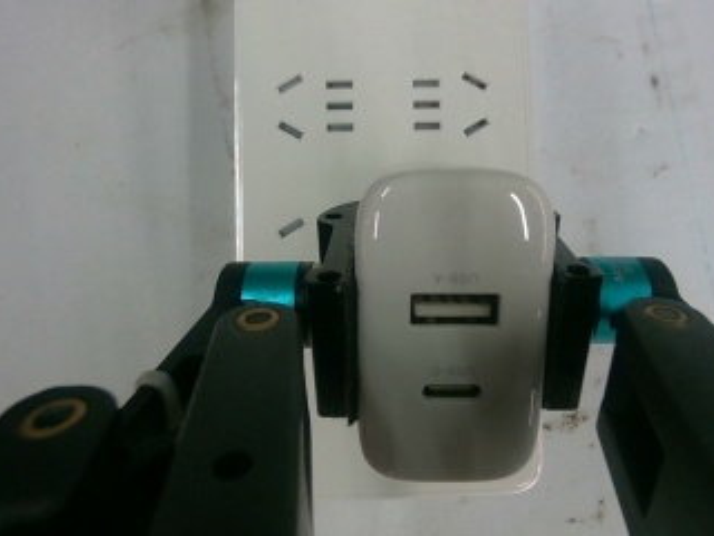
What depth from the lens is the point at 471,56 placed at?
0.459 feet

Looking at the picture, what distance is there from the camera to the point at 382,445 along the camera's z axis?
0.294 feet

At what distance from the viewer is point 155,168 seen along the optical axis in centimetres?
17.5

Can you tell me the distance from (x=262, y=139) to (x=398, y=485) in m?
0.106

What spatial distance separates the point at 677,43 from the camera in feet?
0.544

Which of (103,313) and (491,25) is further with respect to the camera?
(103,313)

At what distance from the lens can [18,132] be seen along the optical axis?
0.584ft

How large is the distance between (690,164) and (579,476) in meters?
0.117

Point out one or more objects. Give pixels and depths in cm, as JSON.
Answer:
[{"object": "white power strip", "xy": [378, 68], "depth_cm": 14.1}, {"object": "white USB charger", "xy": [458, 447], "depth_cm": 8.8}]

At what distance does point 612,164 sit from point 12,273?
0.213 metres

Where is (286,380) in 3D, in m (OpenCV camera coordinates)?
(-0.009, 0.014, 0.061)

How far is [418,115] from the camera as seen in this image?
0.460ft

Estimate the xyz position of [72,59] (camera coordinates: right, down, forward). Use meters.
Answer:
(-0.100, -0.074, 0.178)

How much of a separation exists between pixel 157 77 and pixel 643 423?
180 millimetres

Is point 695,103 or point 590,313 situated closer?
point 590,313

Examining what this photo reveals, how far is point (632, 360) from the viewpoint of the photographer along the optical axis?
0.067 m

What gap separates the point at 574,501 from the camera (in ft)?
0.526

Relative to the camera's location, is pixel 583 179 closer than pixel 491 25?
No
